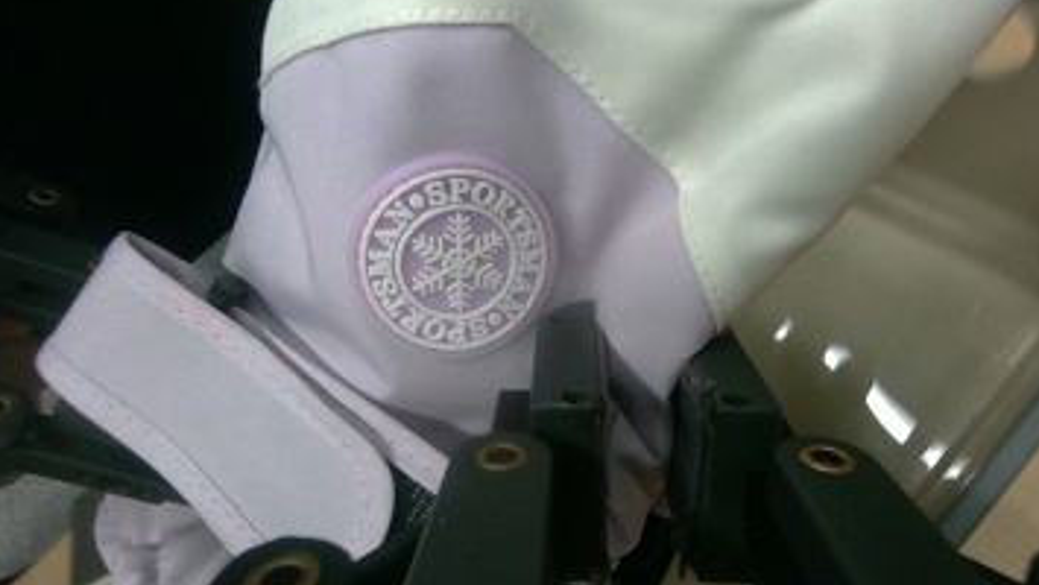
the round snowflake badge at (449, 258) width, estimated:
27 mm
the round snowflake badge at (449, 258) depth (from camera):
89 mm
